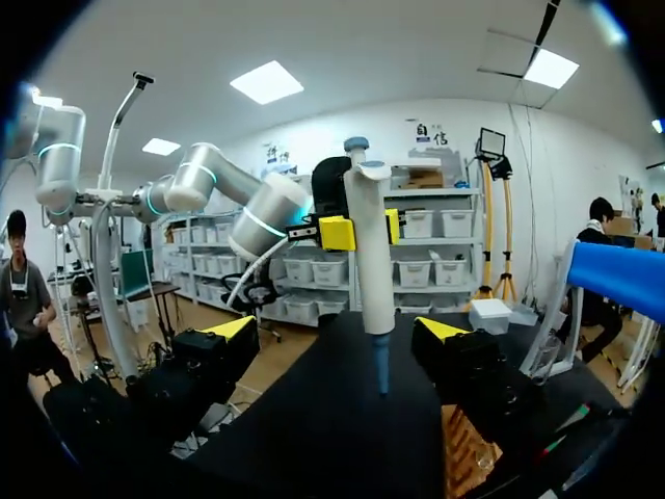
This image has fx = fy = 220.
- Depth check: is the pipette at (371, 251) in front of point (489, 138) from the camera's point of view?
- yes
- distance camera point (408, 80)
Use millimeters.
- Depth: 1785 mm.
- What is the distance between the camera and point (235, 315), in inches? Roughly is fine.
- 100 in, roughly.
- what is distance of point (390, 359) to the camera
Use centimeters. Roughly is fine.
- 44 cm from the camera.
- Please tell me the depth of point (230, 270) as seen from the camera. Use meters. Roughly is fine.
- It's about 2.48 m away.
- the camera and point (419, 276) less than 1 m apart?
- no
